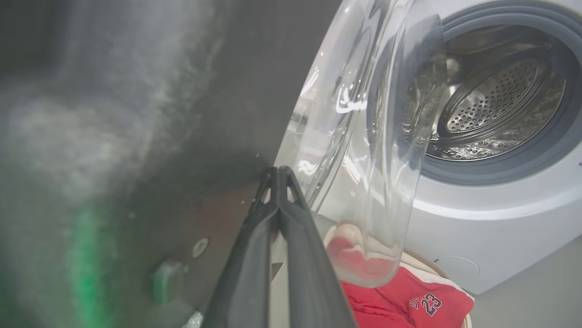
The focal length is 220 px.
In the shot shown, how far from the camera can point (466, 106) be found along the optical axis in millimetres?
722

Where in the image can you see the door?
(182, 91)

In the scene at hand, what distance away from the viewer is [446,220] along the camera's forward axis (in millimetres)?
514

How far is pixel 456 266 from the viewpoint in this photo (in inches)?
22.55

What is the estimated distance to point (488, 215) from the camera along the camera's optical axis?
1.553 feet

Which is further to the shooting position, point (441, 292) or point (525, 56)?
point (525, 56)

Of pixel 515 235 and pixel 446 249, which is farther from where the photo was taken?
pixel 446 249

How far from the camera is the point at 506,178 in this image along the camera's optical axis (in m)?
0.433

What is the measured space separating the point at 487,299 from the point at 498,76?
664mm

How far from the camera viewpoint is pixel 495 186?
450 mm

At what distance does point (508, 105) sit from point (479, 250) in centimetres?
47.3

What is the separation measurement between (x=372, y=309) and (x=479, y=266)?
0.328m

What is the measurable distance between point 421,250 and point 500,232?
0.187m

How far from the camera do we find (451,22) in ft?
1.168

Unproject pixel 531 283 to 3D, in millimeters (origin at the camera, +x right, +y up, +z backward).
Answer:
(801, -414, -680)

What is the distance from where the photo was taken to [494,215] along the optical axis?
466 millimetres

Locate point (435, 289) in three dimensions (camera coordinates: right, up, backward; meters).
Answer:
(0.315, -0.282, -0.466)
